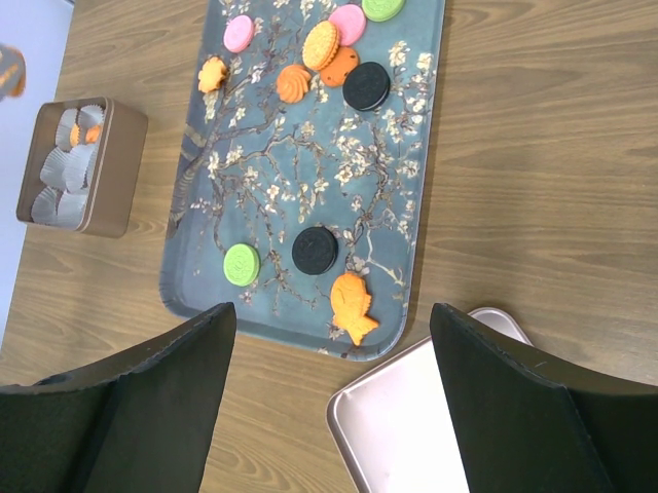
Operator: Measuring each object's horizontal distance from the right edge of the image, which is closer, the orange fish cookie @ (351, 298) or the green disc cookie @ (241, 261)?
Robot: the orange fish cookie
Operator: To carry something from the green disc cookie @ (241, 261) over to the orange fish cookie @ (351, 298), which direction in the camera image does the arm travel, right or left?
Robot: right
